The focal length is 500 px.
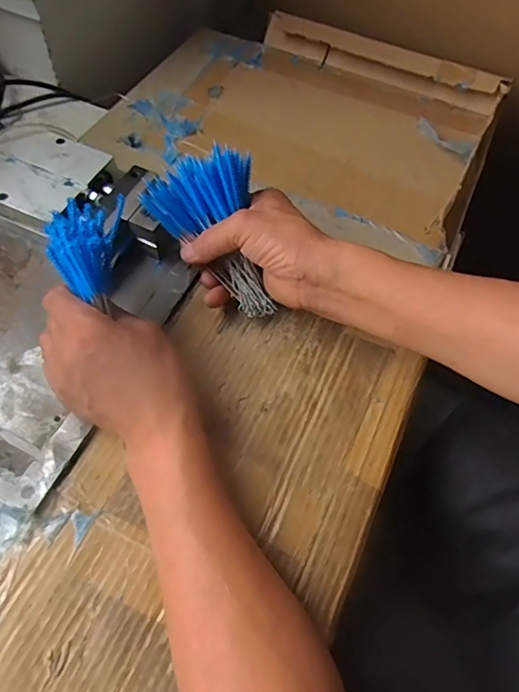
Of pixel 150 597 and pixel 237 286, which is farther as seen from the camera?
pixel 237 286

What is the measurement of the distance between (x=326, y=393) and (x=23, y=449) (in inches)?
9.20

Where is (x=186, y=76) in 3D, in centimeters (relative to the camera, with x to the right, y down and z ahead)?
(-9.1, -33.6, 62.6)

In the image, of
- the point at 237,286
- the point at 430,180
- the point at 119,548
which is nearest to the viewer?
the point at 119,548

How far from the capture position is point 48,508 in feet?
1.16

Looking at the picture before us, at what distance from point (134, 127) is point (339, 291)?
1.136ft

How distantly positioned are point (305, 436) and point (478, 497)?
176 mm

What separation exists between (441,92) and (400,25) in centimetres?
15.8

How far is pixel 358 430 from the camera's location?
0.40 metres

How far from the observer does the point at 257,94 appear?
610 millimetres

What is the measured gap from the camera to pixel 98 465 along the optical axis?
372 mm

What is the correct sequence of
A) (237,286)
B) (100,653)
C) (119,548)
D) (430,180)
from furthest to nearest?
(430,180), (237,286), (119,548), (100,653)

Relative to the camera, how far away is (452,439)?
46.3cm

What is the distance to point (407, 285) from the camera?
35.4 cm

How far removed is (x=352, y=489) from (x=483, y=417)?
0.17 meters

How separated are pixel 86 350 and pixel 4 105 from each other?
0.42m

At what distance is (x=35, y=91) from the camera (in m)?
0.59

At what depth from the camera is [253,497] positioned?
364 mm

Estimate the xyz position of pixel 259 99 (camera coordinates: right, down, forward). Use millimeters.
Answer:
(0, -295, 602)

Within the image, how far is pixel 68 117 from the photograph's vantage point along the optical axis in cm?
58.8

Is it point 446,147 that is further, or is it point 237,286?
point 446,147

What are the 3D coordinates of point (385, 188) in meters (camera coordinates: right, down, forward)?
(0.133, -0.167, 0.532)

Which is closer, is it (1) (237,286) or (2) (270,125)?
(1) (237,286)
